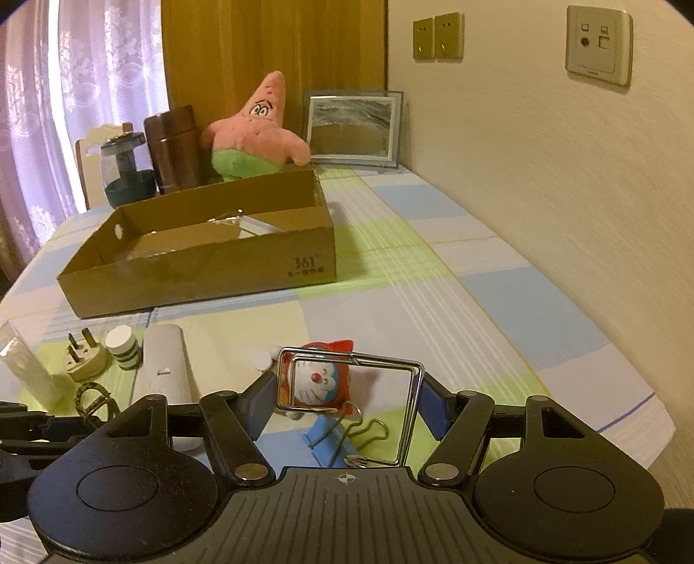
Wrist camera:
<question>Would you say the spot at pixel 394,100 is behind the spot at pixel 138,477, depth-wise, from the camera's view? (yes/no)</question>
<answer>Yes.</answer>
<question>Depth estimate for the spot at pixel 324,28, please.</question>
<answer>20.5 inches.</answer>
<question>Find the depth of the spot at pixel 552,188.</question>
<answer>12.0 inches.</answer>
<question>Work out whether the spot at pixel 220,375 or the spot at pixel 133,480 is the more distant one.</question>
<answer>The spot at pixel 220,375.</answer>
<question>How far away does the spot at pixel 345,270 sit from the point where this was shot?</question>
<answer>14.3 inches.</answer>
